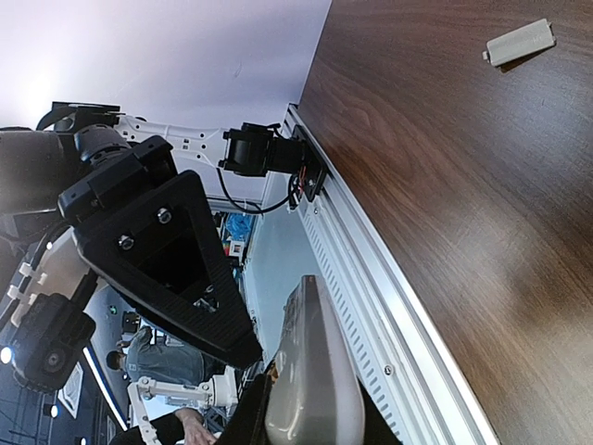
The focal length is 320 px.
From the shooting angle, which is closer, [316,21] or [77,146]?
[77,146]

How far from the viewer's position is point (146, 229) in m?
0.129

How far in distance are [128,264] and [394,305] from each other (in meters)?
0.252

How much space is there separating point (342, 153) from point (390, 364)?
0.939ft

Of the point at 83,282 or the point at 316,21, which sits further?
the point at 316,21

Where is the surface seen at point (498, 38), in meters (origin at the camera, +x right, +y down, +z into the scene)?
(0.151, -0.140, 0.180)

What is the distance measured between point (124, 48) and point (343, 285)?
0.642 meters

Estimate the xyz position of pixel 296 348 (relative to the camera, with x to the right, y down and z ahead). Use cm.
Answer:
(-0.1, 3.5, 8.2)

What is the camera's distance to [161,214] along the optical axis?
13.2 cm

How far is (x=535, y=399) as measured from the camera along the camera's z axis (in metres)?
0.139

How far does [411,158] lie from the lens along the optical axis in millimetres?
293

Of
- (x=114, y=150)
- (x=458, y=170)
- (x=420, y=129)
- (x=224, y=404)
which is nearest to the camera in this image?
(x=114, y=150)

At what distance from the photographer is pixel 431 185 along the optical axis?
265mm

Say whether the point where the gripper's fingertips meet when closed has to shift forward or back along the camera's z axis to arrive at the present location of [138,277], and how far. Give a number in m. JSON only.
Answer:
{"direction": "forward", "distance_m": 0.022}

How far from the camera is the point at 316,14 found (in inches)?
22.36

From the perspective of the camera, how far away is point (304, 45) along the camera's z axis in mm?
611

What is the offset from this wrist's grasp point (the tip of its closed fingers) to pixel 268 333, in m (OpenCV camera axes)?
(-0.076, 0.202, 0.592)

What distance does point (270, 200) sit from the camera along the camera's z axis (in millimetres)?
774

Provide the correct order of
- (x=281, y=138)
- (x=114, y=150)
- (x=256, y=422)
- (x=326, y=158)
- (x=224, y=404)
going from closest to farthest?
1. (x=256, y=422)
2. (x=114, y=150)
3. (x=326, y=158)
4. (x=281, y=138)
5. (x=224, y=404)

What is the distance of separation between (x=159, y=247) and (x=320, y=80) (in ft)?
1.651

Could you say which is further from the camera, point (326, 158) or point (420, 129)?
point (326, 158)

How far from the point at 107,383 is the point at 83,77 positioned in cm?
525.1

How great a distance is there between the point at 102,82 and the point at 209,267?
2.258 feet

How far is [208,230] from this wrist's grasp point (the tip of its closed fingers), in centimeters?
7.5

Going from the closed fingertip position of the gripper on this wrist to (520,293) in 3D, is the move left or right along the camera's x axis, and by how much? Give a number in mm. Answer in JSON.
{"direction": "right", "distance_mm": 143}

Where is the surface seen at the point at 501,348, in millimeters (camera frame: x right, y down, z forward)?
(139, 88, 174)

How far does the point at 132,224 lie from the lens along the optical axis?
4.94 inches
